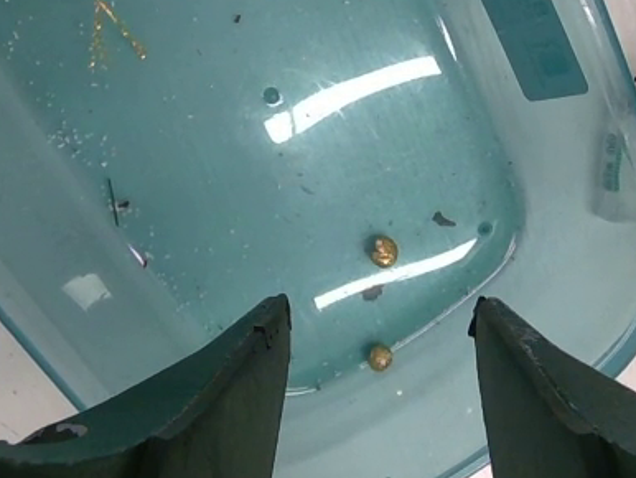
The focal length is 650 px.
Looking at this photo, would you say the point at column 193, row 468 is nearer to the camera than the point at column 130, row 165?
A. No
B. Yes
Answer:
B
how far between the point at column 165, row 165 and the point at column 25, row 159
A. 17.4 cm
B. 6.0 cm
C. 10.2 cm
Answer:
B
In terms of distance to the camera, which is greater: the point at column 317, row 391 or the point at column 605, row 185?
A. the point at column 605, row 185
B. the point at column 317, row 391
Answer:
B
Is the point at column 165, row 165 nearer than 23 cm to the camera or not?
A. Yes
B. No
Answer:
B
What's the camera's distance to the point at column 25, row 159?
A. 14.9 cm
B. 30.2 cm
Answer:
B
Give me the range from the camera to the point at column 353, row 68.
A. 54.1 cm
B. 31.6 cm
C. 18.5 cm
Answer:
B
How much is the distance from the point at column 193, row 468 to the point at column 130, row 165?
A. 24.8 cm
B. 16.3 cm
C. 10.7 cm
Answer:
A
